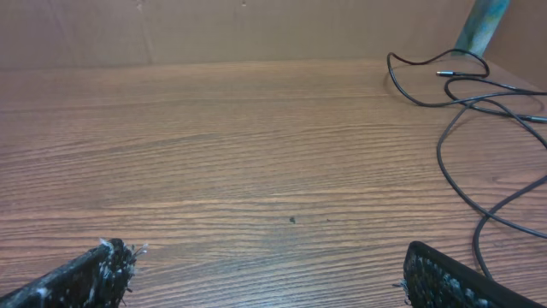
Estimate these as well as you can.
Looking at this photo, what's the depth of point (162, 241), in centimetres?
26.2 centimeters
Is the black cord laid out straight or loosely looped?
The black cord is loosely looped and crosses over itself.
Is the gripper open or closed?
It is open.
Figure out whether point (337, 272) or point (245, 79) is nearer the camera.
point (337, 272)
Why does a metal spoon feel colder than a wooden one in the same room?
Metal conducts heat away from your hand faster than wood does.
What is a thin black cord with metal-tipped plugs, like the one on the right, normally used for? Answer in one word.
Connecting
